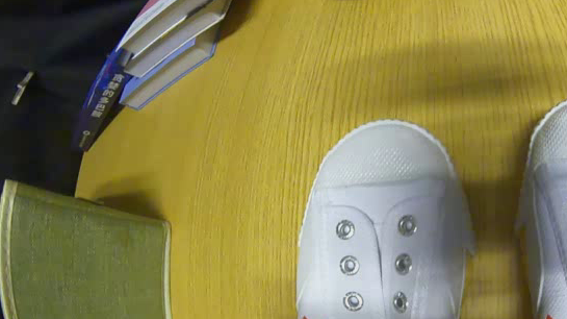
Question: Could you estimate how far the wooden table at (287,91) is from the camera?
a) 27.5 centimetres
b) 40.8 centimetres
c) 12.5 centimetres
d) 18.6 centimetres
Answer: a) 27.5 centimetres

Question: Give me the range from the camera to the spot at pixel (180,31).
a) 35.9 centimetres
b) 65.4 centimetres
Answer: a) 35.9 centimetres

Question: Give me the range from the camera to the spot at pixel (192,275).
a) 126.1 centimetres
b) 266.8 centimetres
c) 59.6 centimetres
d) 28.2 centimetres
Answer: d) 28.2 centimetres

